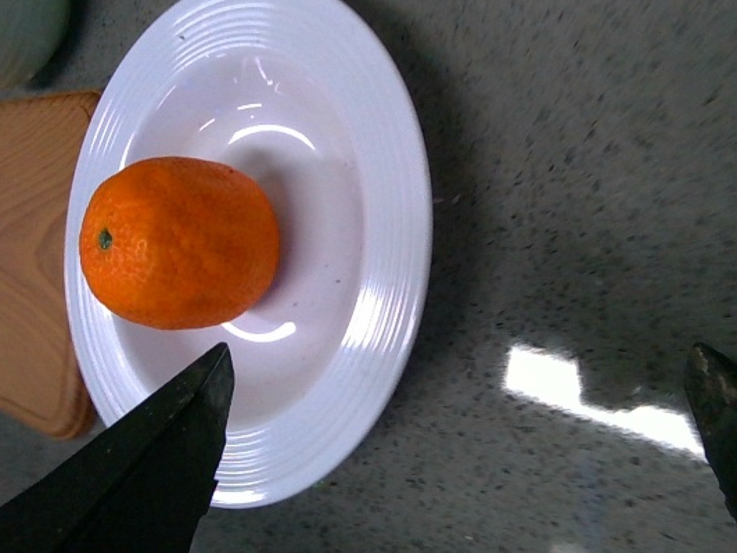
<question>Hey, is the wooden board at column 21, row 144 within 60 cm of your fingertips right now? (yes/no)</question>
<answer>yes</answer>
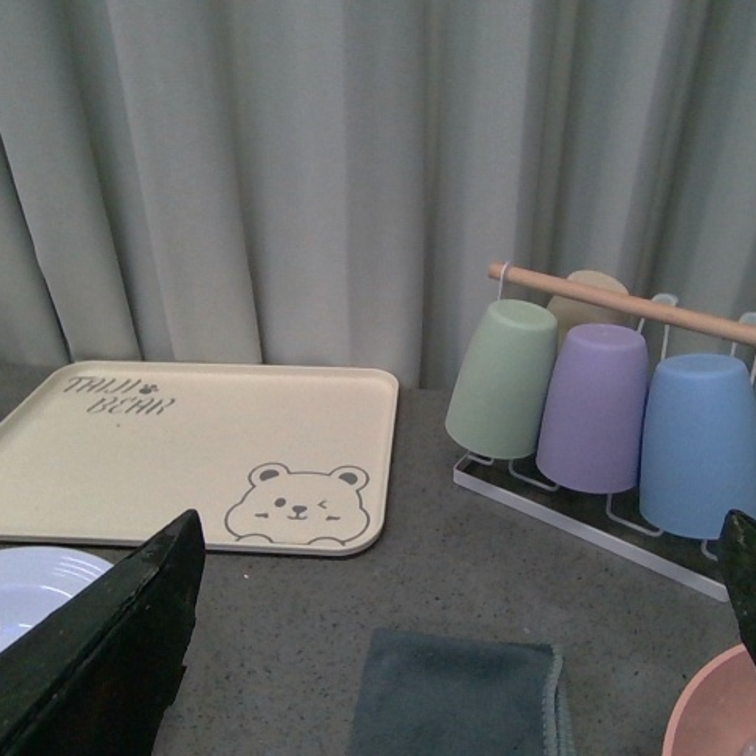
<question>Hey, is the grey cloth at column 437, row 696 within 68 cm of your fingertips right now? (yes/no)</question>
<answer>yes</answer>
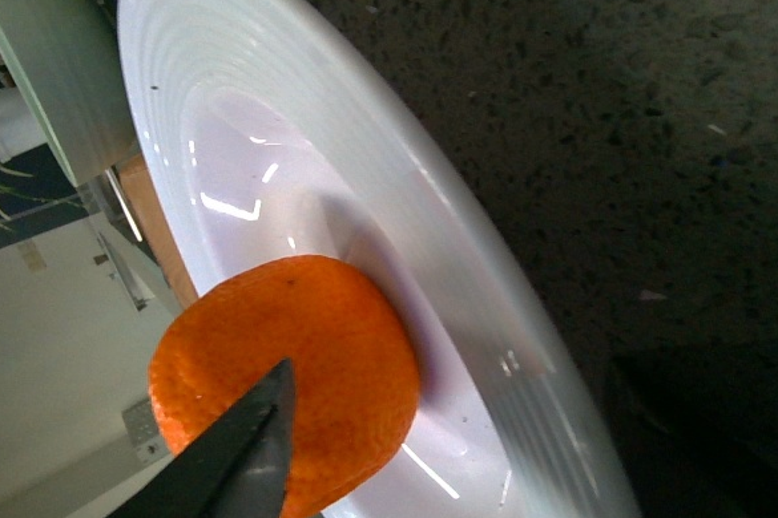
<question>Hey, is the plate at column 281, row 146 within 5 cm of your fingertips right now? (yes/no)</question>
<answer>no</answer>
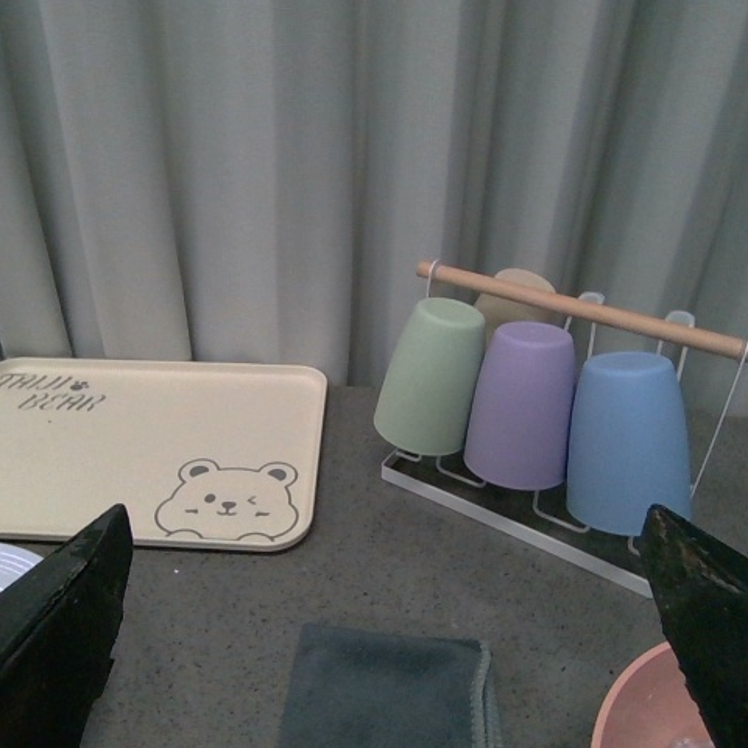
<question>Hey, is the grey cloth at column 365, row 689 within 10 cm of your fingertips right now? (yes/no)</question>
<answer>no</answer>
